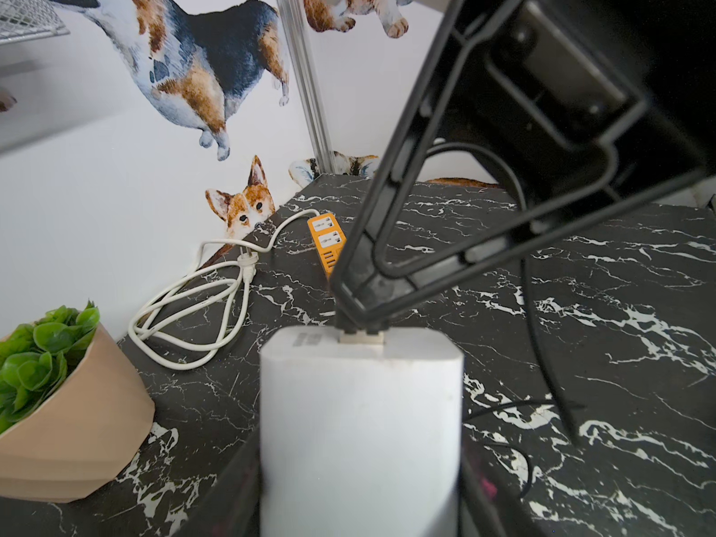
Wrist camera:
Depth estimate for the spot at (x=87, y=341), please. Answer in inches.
10.2 inches
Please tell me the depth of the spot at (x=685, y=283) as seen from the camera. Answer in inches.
13.5 inches
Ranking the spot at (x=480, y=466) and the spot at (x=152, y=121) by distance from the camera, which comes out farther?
The spot at (x=152, y=121)
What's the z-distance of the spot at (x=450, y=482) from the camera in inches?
2.6 inches
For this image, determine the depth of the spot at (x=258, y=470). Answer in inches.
3.0 inches
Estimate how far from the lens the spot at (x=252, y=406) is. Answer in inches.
13.0 inches
